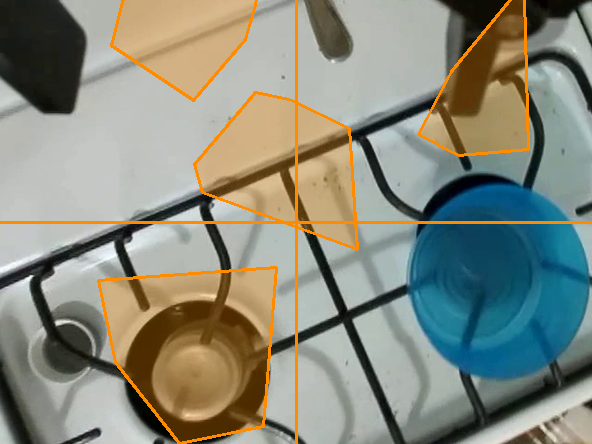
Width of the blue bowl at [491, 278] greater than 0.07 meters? yes
